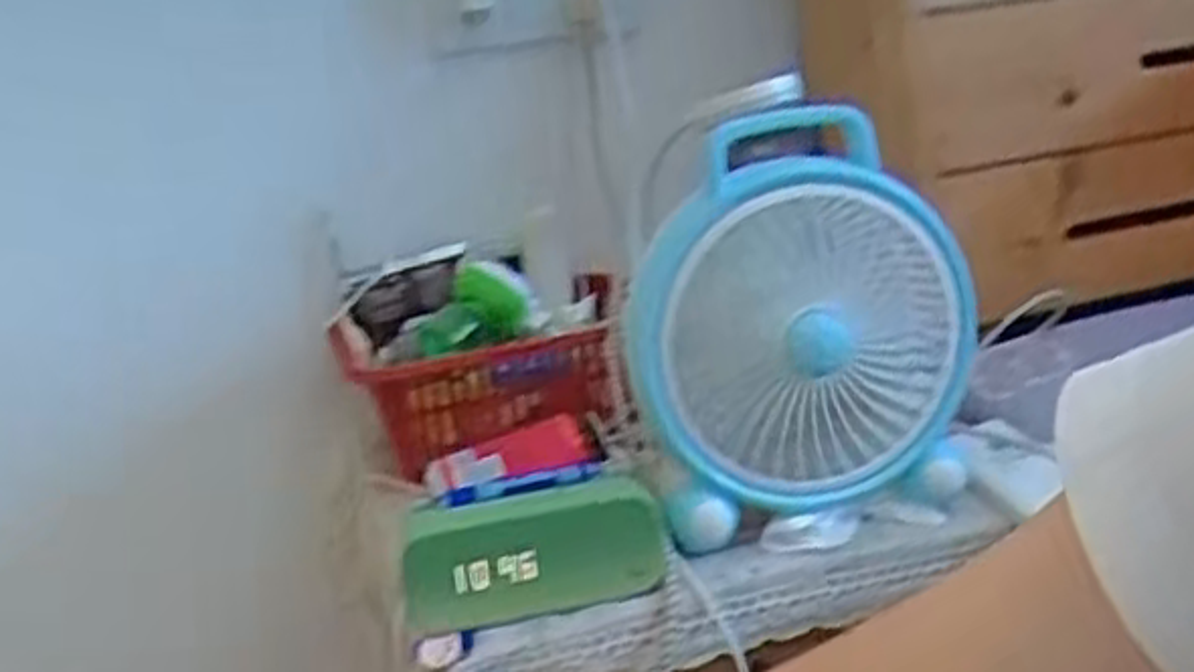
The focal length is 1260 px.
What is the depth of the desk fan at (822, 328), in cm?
76.7
